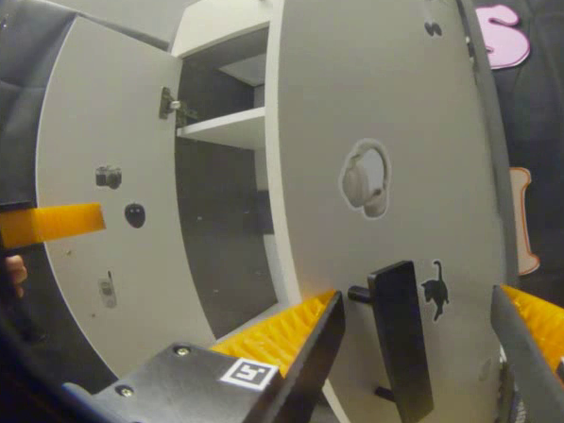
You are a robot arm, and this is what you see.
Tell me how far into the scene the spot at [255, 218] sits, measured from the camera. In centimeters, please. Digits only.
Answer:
78.5
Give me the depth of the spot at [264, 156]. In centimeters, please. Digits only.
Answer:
78.8
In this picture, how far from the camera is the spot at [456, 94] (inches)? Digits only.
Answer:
9.4
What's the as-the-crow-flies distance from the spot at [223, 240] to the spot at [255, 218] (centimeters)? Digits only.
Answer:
14.3
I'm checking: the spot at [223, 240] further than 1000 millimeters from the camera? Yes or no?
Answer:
no
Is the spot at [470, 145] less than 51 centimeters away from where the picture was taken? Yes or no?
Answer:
yes
